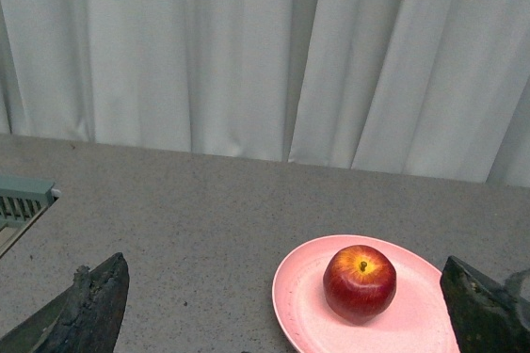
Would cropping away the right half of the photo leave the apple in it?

No

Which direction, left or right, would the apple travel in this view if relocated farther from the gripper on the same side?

Right

